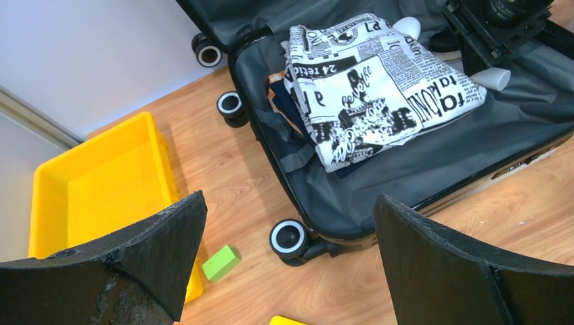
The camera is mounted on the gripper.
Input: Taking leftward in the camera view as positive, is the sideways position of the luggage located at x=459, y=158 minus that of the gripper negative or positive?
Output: Negative
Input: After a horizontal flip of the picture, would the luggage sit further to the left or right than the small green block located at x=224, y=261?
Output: Left
